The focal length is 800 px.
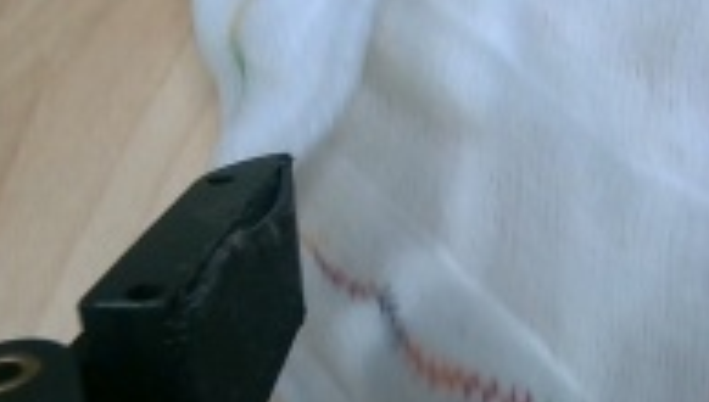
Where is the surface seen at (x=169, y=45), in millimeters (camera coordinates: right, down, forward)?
(-37, -32, 173)

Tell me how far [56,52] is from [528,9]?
0.319ft

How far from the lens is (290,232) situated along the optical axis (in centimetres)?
10.0

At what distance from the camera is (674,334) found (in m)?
0.128

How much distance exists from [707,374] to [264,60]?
0.103 metres

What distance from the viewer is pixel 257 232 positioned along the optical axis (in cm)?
9.0

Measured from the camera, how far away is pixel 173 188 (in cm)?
15.7

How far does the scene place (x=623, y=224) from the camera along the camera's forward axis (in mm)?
139

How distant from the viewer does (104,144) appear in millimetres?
164

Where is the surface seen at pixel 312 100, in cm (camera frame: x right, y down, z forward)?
(-0.7, -1.9, 15.8)

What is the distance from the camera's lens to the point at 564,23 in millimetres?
160

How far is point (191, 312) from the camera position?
7.3 cm

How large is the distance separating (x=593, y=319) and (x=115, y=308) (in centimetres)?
8.6

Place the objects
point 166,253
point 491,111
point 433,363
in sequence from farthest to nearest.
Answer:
point 491,111
point 433,363
point 166,253

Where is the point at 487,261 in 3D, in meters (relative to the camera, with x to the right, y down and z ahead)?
(0.024, 0.011, 0.140)

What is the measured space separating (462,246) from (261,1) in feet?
0.224

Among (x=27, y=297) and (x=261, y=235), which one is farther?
(x=27, y=297)

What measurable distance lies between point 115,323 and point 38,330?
0.084 m

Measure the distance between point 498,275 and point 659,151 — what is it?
40mm

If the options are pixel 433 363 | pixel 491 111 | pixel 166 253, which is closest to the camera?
pixel 166 253

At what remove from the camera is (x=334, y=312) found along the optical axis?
14.0 centimetres

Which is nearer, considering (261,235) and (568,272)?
(261,235)

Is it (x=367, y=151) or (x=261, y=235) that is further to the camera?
(x=367, y=151)
